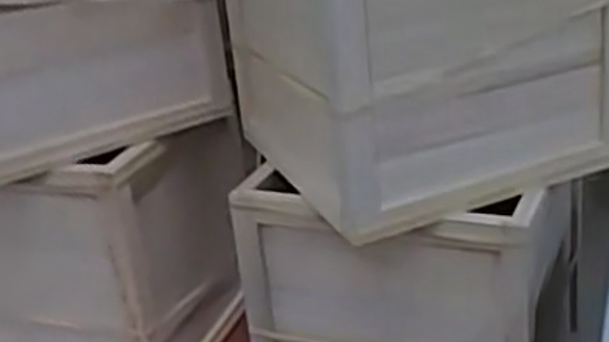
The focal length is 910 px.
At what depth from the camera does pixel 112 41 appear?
3.048 feet

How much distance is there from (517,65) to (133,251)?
1.519 ft

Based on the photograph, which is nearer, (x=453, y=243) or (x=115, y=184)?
(x=453, y=243)

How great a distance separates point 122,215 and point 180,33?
202 millimetres

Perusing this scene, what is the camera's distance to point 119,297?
40.46 inches

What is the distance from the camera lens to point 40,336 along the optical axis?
1078 millimetres

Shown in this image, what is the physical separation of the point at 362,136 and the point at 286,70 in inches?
5.11

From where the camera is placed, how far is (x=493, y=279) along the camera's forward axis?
78.9cm

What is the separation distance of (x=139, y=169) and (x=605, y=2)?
50.8 cm

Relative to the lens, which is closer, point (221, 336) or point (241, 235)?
point (241, 235)

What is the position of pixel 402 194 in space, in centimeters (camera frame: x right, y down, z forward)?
(7.8, 1.9, 72.6)

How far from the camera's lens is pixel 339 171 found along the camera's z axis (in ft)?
2.517

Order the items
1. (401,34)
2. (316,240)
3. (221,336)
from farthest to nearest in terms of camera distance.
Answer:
(221,336)
(316,240)
(401,34)

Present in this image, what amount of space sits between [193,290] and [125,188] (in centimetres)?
14.1

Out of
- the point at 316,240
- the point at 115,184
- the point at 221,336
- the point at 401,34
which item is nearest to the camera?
the point at 401,34

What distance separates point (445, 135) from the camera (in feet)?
2.483

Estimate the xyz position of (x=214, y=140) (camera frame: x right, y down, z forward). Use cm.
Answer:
(-10.2, -3.6, 108.5)

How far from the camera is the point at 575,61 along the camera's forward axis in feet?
2.605

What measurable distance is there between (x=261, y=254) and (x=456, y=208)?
214 millimetres

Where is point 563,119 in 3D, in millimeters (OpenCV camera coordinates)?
(233, -46, 804)

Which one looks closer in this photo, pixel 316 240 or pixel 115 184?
pixel 316 240

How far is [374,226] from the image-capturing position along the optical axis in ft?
2.478

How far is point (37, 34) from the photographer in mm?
903
